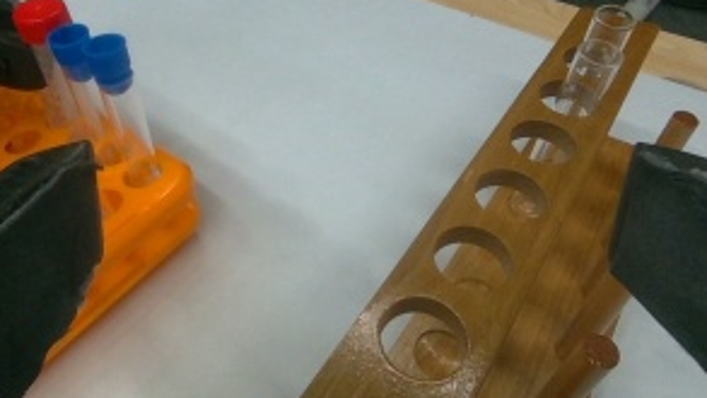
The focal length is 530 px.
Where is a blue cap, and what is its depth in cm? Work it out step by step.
Pixel: (107, 54)
Edge pixels: (101, 35), (120, 92)
Size in the image = sqrt((120 - 101)^2 + (92 - 35)^2) = 60 px
Physical size ≈ 2.3 cm
Depth = focal length * physical size / size in the image = 530 * 2.3 / 60 = 20.3 cm
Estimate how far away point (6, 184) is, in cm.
7.0
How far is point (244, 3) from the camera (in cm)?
44.7
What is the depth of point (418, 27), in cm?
40.3
